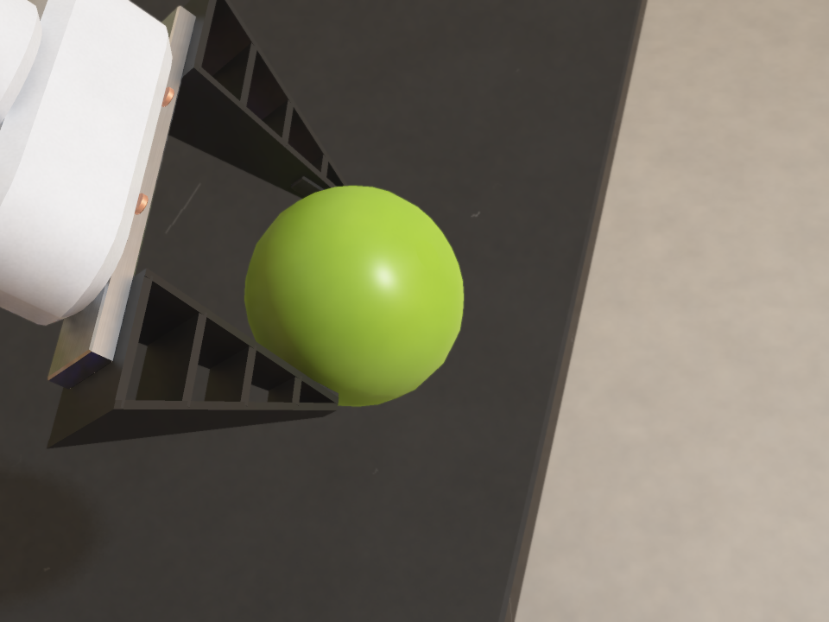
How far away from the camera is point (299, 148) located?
308mm

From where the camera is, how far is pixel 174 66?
270 mm

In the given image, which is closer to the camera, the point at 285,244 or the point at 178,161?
the point at 285,244

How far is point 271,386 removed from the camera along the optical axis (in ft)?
0.88

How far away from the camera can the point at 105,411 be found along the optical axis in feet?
0.70

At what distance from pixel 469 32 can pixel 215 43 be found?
465 mm

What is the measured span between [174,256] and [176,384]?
1.214 feet

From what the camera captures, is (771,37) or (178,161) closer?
(178,161)

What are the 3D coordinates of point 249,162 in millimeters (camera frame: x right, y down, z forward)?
(-47, -42, 297)

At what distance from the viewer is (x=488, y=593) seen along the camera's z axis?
0.42 meters

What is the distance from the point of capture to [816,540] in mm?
1151

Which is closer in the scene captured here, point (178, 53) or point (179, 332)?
point (179, 332)

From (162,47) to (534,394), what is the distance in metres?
0.28

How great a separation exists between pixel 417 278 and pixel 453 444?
214 mm

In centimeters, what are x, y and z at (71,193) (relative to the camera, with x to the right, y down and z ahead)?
(-7.2, -2.5, 21.9)

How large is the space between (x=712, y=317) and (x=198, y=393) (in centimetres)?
103.2

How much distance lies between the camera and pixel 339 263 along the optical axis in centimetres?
26.4

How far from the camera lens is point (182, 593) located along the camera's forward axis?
1.417ft

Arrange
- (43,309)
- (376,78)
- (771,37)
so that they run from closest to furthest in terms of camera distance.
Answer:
(43,309) → (376,78) → (771,37)

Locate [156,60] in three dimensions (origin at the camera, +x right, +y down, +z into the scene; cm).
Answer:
(-6.2, -6.0, 25.2)

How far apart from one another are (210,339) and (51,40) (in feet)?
0.25

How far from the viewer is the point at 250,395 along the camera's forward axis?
1.667 feet

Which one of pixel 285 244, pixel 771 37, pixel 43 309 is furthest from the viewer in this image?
pixel 771 37
